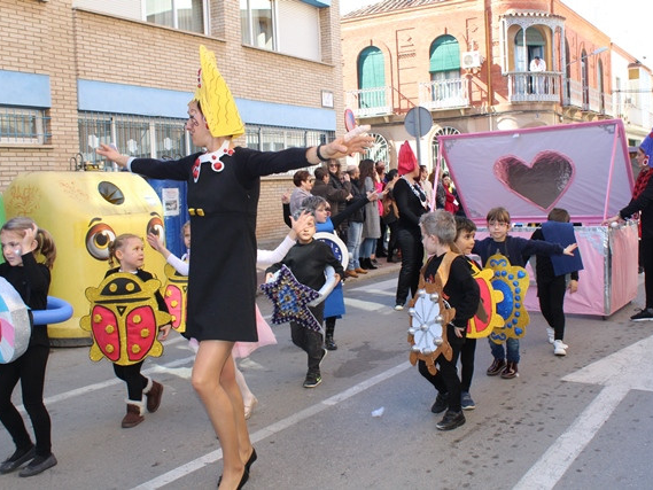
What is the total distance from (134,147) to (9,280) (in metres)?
9.10

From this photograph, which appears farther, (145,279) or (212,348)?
(145,279)

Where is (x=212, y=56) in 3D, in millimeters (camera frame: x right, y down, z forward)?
(-611, -1012, 3956)

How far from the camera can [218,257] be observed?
364 cm

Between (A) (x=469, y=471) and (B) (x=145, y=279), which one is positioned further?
(B) (x=145, y=279)

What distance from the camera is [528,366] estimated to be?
20.9 ft

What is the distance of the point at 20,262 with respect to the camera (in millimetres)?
4271

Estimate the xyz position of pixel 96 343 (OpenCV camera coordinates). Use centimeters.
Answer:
(-152, 65, 487)

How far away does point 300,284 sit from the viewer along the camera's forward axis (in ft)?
18.8

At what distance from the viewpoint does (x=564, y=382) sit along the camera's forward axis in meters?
5.83

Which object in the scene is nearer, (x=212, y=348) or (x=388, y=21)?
(x=212, y=348)

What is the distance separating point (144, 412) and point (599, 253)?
5.22 m

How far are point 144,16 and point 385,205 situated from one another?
18.4 ft

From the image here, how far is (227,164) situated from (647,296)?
19.9 ft

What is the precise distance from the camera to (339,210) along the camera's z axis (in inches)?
472

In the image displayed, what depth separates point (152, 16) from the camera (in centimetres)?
1371

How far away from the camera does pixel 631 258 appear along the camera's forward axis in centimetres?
906

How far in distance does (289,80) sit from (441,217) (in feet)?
41.5

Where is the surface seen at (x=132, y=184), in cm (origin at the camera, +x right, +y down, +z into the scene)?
(-227, -71, 860)

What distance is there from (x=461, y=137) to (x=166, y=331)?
5.57 m

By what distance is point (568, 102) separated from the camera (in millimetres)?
31767

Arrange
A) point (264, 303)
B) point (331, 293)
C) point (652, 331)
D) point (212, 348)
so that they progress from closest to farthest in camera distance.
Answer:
point (212, 348)
point (331, 293)
point (652, 331)
point (264, 303)

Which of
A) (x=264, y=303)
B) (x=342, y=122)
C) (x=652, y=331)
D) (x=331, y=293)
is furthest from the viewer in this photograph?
(x=342, y=122)
